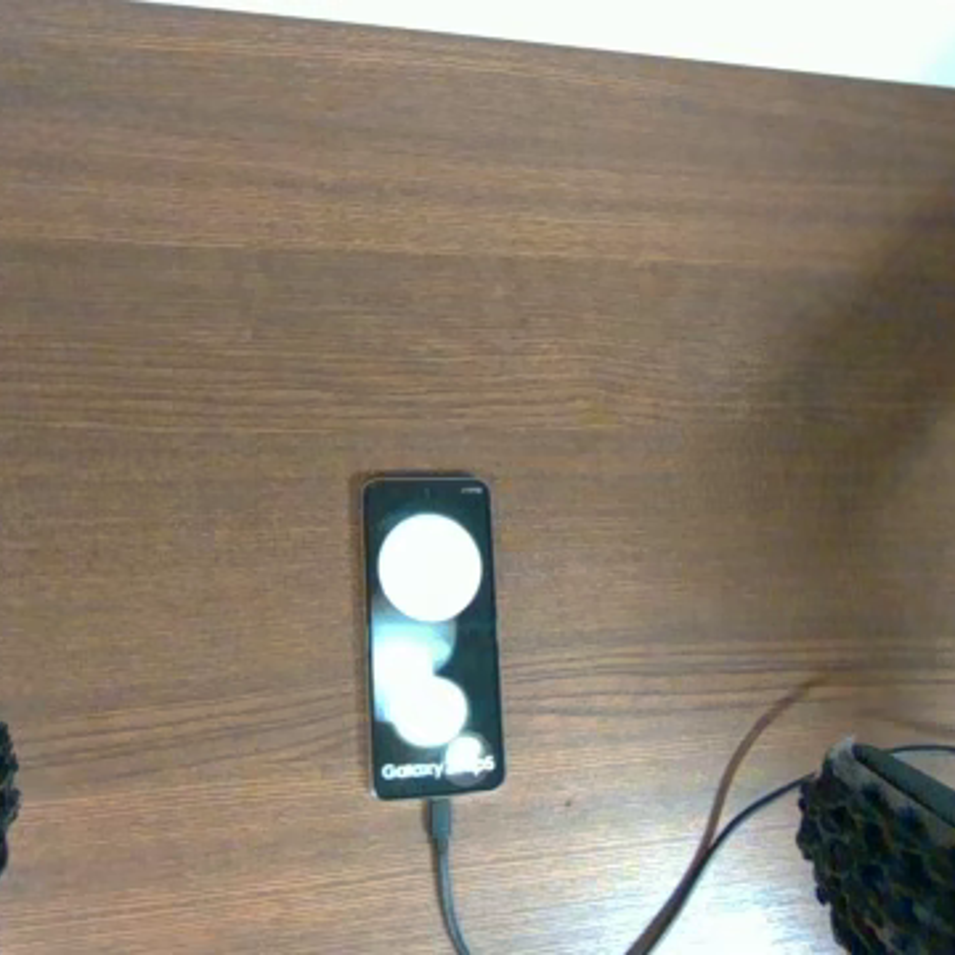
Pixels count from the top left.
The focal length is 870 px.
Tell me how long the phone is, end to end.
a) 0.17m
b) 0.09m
a

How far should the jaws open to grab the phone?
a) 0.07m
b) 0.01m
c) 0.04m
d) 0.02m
a

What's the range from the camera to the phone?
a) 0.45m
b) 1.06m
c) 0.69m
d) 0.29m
a

